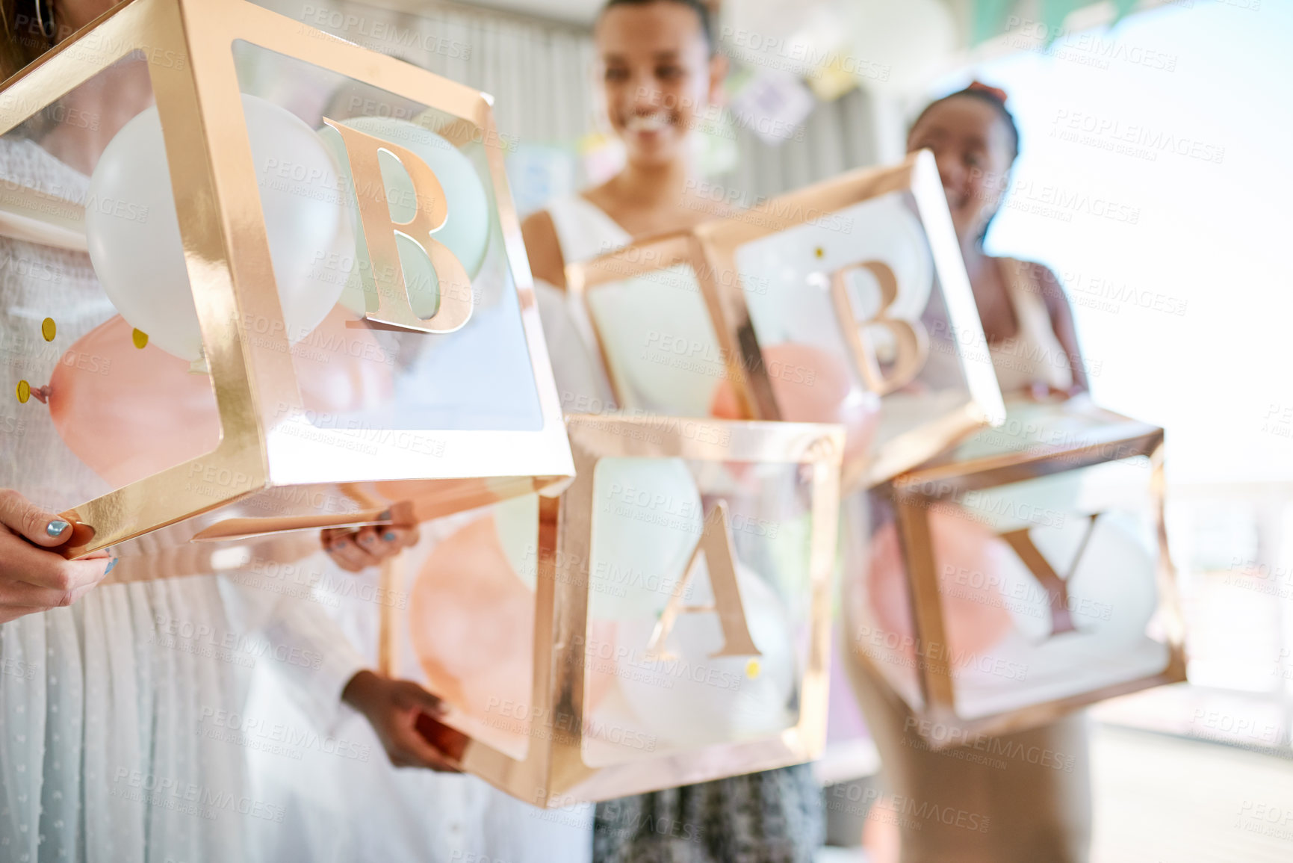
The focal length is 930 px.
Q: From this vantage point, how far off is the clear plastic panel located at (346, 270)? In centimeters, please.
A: Looks like 62.8 cm.
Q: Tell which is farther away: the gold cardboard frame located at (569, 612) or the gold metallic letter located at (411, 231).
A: The gold cardboard frame, it's more distant.
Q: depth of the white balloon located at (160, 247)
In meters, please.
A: That's 0.585 m.
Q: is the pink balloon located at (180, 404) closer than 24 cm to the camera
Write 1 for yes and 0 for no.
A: 0
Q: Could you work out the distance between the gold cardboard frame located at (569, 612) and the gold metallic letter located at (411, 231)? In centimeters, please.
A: About 36.1 cm, straight-line.
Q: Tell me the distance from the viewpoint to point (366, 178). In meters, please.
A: Depth: 0.642 m.
